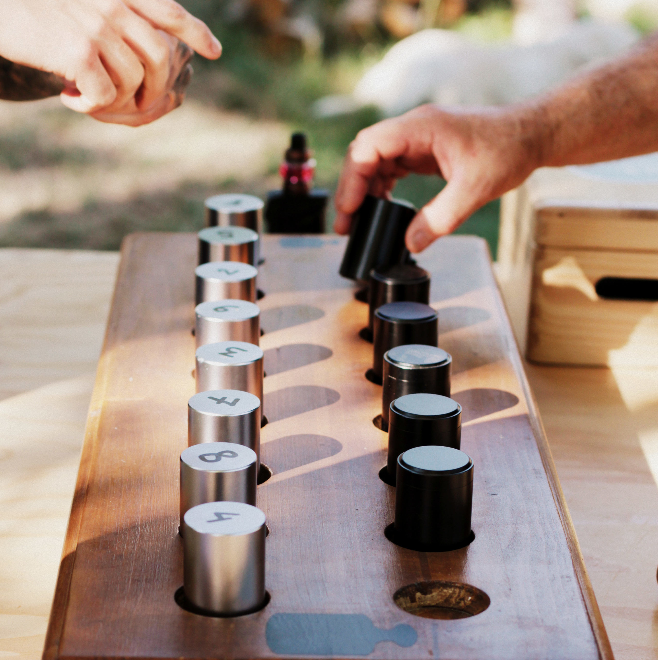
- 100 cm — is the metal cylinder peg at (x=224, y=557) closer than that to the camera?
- Yes.
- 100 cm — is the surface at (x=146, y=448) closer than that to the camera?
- Yes.
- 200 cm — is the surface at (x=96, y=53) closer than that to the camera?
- Yes.
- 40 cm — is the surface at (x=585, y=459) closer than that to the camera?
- No.
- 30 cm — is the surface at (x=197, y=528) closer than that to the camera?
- No.
